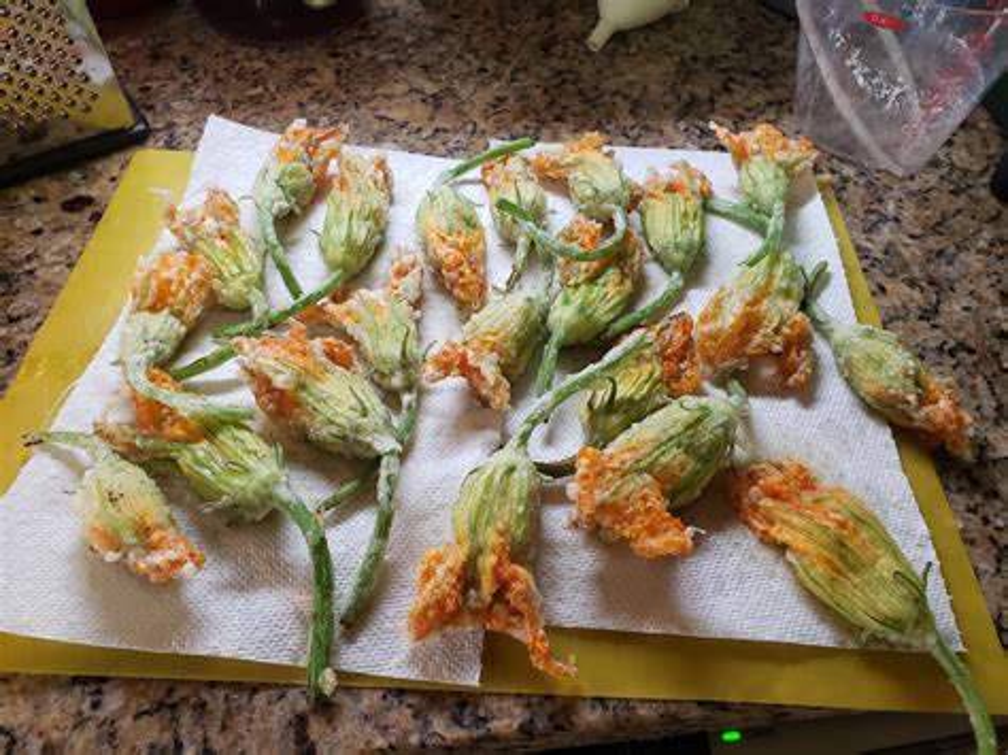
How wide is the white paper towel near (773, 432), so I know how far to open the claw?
Approx. 9.1 inches.
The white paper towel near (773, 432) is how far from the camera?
Approx. 27.1 inches.
